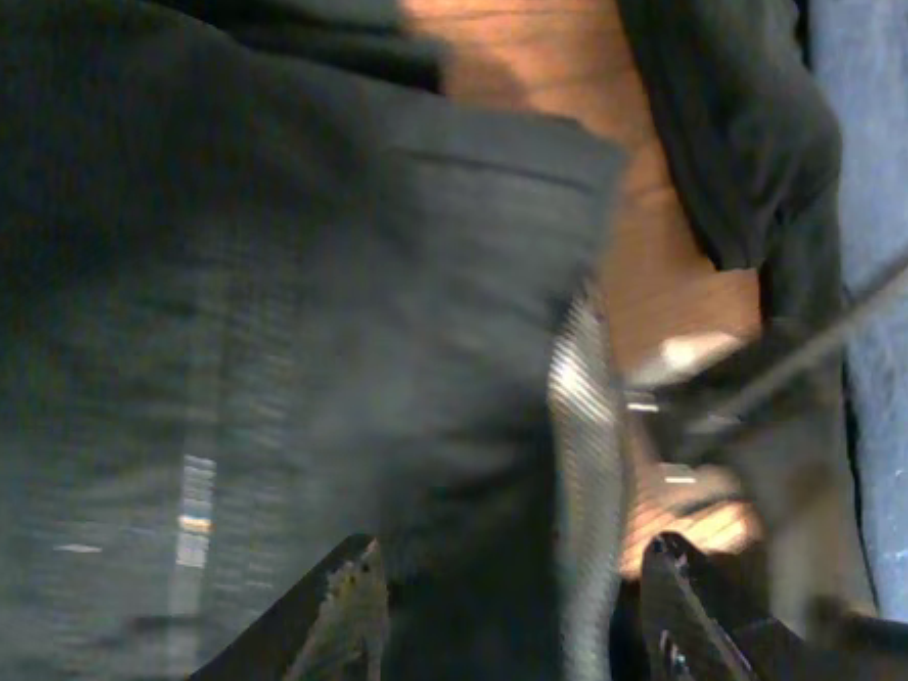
How far is the black fabric at (708, 13) in front of your fingers, counting only the gripper's forward direction?
About 23.2 centimeters.
In this wrist-cam shot, should you move up or down to point straight at the black fabric at (708, 13)?
Up.
Which way to the black fabric at (708, 13) from the tool tip, left or right?
Right.
